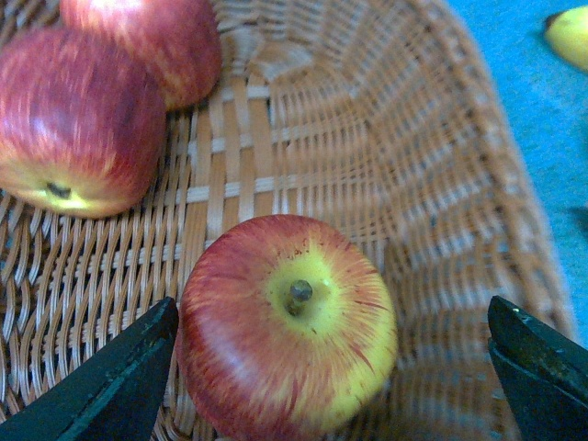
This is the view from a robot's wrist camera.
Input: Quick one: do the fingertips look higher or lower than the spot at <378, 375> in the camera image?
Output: In the camera image, the fingertips appear higher than the spot at <378, 375>.
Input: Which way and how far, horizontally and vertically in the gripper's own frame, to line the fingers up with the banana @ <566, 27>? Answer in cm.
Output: Go 18.6 cm right and 6.2 cm up.
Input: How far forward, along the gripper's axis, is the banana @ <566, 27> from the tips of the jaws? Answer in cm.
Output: 21.8 cm ahead.
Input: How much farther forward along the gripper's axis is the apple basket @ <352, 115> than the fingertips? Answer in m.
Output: 0.144 m in the pointing direction.
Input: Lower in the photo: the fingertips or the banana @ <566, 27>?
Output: In the photo, the fingertips appear lower than the banana @ <566, 27>.
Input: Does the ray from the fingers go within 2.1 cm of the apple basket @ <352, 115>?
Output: No.
